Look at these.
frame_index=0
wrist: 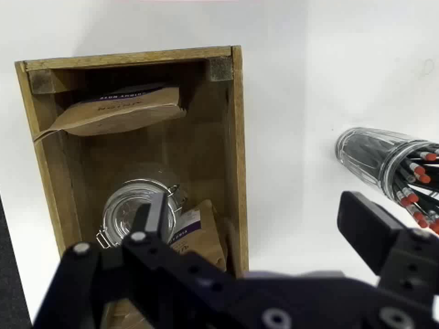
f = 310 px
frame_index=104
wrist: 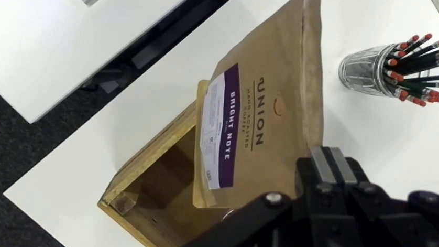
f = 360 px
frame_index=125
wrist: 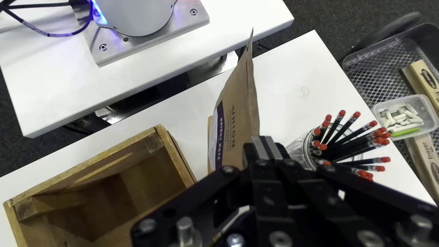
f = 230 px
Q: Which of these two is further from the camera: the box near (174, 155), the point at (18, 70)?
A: the point at (18, 70)
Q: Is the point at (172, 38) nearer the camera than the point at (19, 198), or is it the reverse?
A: The point at (19, 198).
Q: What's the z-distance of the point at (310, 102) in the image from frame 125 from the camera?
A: I'd say 49.3 cm.
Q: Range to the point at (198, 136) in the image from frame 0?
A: Roughly 46.3 cm from the viewpoint.
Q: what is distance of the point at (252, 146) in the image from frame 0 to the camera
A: Its depth is about 48.2 cm.
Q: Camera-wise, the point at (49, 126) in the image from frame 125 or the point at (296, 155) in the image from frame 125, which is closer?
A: That's the point at (296, 155) in the image from frame 125.
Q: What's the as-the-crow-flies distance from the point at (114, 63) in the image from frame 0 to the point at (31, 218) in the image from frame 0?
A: I'd say 32.6 cm.
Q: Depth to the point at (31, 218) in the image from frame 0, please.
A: Maybe 47.4 cm.
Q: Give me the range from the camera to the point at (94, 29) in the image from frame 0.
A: 41.0 cm or so.
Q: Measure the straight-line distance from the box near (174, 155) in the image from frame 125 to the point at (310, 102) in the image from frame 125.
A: It's about 32.0 cm.
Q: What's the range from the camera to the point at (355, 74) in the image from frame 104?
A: Its depth is about 54.6 cm.
